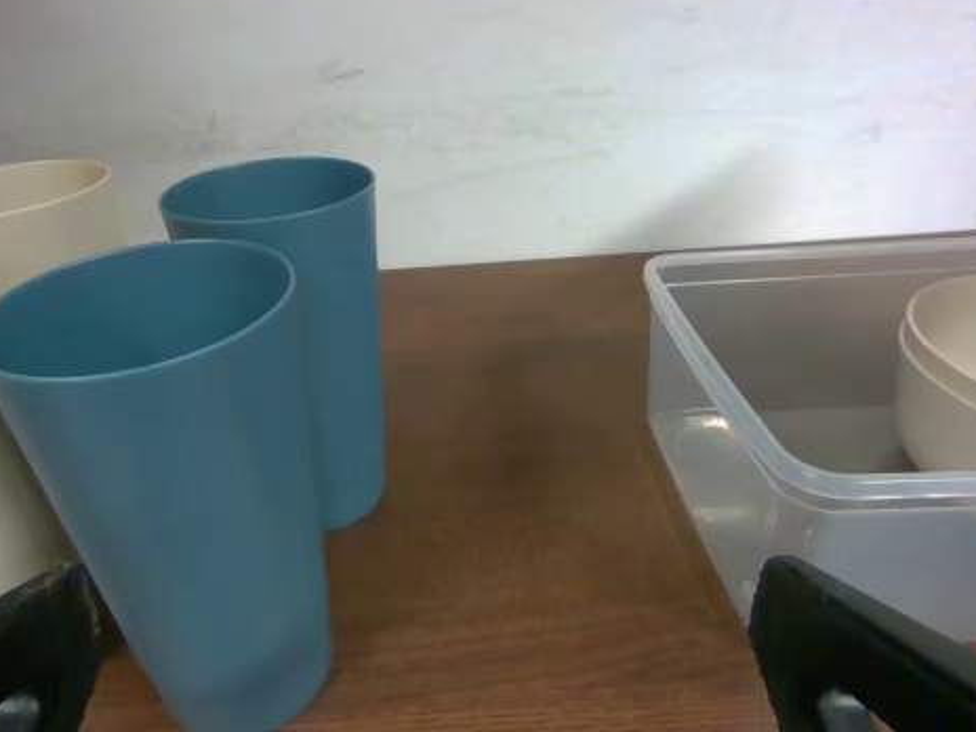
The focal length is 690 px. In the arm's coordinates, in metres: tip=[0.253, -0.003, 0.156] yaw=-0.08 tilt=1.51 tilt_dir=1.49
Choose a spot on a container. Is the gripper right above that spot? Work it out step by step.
Container: pixel (970, 545)
Where the gripper would land: below the image
Gap right in the image ≈ 0.180 m
Gap up in the image ≈ 0.102 m
Image right, in the arm's axes = (cos(yaw), sin(yaw)) = (cos(-0.08), sin(-0.08)) = (0.997, -0.080)
Image up, in the arm's axes = (-sin(yaw), cos(yaw)) = (0.080, 0.997)
Move = gap right · image right + gap up · image up = 0.180 · (0.997, -0.080) + 0.102 · (0.080, 0.997) = (0.188, 0.087) m
Target = tip + move = (0.253, -0.003) + (0.188, 0.087) = (0.441, 0.084) m
Length of the move = √(0.188² + 0.087²) = 0.207 m
Lined up (within 0.02 m)? 0.207 ≥ 0.02, so no
